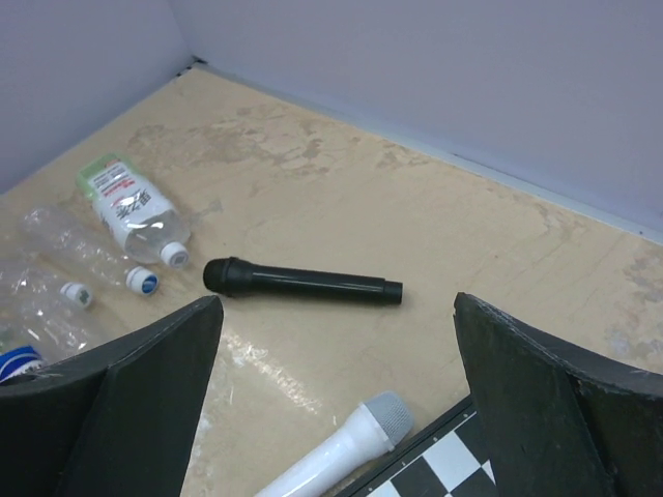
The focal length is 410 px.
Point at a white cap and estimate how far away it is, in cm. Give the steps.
Position in the image: (141, 280)
Edge pixels: (127, 274), (155, 288)
Span in pixels = √((155 - 127)² + (288 - 274)²) = 31 px
Real span ≈ 3.6 cm
Depth = focal length × real span / span in pixels = 410 × 3.6 / 31 = 47.6 cm
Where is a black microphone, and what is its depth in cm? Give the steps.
Position in the image: (231, 276)
Edge pixels: (203, 275), (402, 284)
Span in pixels = √((402 - 203)² + (284 - 275)²) = 199 px
Real span ≈ 23.1 cm
Depth = focal length × real span / span in pixels = 410 × 23.1 / 199 = 47.6 cm
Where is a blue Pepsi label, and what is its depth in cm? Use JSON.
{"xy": [24, 359], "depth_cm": 43.4}
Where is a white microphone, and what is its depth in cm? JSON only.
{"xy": [380, 421], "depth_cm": 35.2}
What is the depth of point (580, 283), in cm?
45.3
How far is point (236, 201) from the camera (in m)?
0.599
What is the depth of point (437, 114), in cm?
58.7
